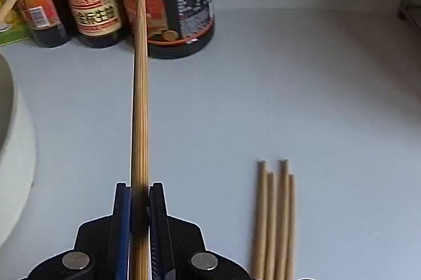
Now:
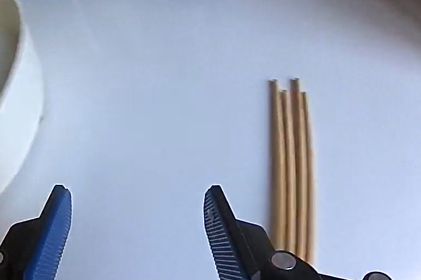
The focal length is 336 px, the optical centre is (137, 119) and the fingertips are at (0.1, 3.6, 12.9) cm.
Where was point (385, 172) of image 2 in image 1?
[365, 254]
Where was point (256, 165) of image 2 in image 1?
[238, 248]
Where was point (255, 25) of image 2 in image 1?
[249, 98]
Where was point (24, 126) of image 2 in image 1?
[19, 185]
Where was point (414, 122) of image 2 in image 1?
[401, 201]
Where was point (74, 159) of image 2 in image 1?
[64, 226]
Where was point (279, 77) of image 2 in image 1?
[268, 158]
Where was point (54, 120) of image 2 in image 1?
[45, 186]
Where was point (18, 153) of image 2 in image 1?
[12, 213]
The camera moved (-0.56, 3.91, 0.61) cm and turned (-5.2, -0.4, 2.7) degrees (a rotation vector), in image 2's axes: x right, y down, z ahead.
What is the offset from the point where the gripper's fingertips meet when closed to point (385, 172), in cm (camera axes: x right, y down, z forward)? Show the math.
In image 1: (365, 254)
Lens distortion: too large to triangulate
Depth by eye ≈ 20.9 cm
Right of the camera ≈ 19.5 cm
Down from the camera ≈ 4.2 cm
Offset = (right, down, depth) - fingertips = (19.5, 4.2, 20.9) - (0.1, 3.6, 12.9) = (19.4, 0.6, 8.0) cm
Between the fingers? no
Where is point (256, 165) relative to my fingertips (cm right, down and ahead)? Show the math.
In image 1: (238, 248)
Lens distortion: too large to triangulate
Depth by eye ≈ 24.0 cm
Right of the camera ≈ 9.0 cm
Down from the camera ≈ 3.5 cm
Offset = (right, down, depth) - fingertips = (9.0, 3.5, 24.0) - (0.1, 3.6, 12.9) = (8.9, -0.1, 11.1) cm
Between the fingers? no
